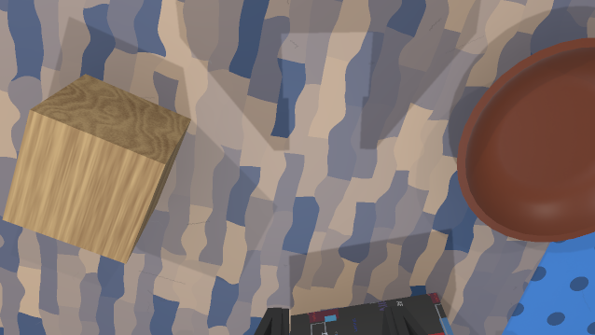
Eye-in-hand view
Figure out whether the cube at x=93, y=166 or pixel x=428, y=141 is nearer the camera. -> Should be the cube at x=93, y=166.
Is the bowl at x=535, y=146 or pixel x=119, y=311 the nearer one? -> The bowl at x=535, y=146 is nearer the lens.
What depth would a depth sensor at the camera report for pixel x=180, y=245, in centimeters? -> I'd estimate 20.2 cm.
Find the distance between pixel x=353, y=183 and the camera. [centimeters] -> It's 19.0 cm away.
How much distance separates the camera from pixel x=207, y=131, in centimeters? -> It's 18.0 cm away.
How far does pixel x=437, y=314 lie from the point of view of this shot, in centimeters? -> Its depth is about 20.1 cm.
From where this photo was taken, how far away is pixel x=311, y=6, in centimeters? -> Maybe 16.1 cm.
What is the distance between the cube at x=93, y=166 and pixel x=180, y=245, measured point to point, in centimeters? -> Close to 7.0 cm.
